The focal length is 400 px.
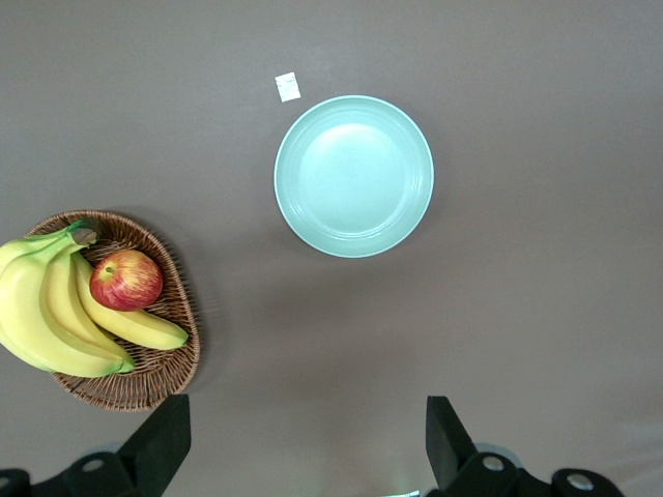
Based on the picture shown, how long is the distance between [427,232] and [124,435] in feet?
1.74

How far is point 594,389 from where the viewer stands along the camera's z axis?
620mm

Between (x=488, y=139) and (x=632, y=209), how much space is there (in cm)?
23.5

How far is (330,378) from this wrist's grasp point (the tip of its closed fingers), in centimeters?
44.1

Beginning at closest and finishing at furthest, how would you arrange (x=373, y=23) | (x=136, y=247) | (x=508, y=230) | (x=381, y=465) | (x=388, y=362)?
(x=373, y=23) < (x=136, y=247) < (x=508, y=230) < (x=388, y=362) < (x=381, y=465)

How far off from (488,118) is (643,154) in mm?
224

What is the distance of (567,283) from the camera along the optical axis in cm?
57.4

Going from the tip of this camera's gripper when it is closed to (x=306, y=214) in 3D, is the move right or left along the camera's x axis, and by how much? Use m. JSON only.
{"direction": "left", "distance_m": 0.026}

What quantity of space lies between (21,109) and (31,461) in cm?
50.1

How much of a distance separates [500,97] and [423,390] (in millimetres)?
423

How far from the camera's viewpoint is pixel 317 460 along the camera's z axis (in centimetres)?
62.2

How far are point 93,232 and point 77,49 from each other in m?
0.22

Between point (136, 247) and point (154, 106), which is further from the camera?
point (136, 247)

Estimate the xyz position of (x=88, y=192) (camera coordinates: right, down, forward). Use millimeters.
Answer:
(-310, -77, 501)

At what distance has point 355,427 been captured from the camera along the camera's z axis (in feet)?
2.01

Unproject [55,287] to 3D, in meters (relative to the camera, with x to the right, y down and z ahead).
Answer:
(-0.316, 0.039, 0.449)

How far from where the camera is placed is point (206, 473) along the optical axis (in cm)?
61.6

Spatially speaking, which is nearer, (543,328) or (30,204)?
(30,204)

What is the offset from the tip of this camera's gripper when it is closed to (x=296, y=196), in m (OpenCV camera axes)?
(-0.038, -0.134, 0.345)

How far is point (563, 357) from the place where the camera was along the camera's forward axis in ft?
1.98

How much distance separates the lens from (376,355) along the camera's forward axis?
1.913 feet

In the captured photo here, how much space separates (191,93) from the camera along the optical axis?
0.48m

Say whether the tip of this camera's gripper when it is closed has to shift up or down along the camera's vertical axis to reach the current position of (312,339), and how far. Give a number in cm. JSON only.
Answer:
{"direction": "down", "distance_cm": 6.0}

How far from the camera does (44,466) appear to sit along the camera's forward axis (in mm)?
595

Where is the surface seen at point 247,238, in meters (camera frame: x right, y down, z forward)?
(-0.115, -0.019, 0.529)

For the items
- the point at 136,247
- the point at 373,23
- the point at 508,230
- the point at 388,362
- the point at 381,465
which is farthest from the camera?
the point at 381,465

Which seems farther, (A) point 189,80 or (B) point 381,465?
(B) point 381,465
